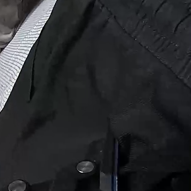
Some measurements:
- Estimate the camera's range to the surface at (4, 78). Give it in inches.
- 21.1 in.
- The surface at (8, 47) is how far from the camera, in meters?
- 0.677 m.
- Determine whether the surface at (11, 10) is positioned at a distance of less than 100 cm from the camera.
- Yes.
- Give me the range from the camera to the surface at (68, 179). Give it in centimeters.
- 8.3 cm.
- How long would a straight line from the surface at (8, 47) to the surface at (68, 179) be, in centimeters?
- 68.2 cm.
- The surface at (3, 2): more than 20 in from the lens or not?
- Yes.
